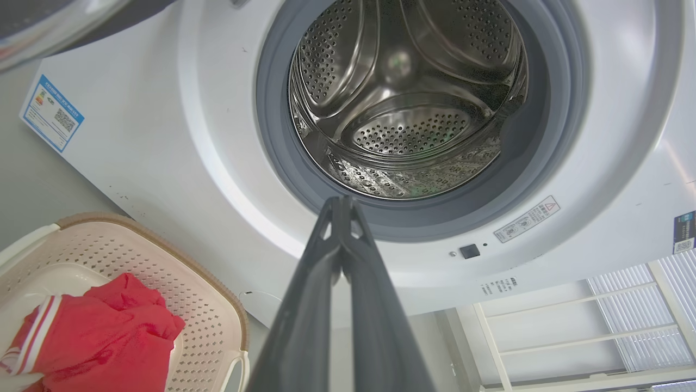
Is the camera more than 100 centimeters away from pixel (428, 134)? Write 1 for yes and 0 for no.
0
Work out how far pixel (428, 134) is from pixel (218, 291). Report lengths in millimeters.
Roughly 577 millimeters
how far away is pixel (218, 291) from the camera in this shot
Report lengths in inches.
Roughly 15.8 inches
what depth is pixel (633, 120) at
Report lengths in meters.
Roughly 0.243 meters
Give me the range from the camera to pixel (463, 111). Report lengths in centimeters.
Roughly 64.3 centimeters
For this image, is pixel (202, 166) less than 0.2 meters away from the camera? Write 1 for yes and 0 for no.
0
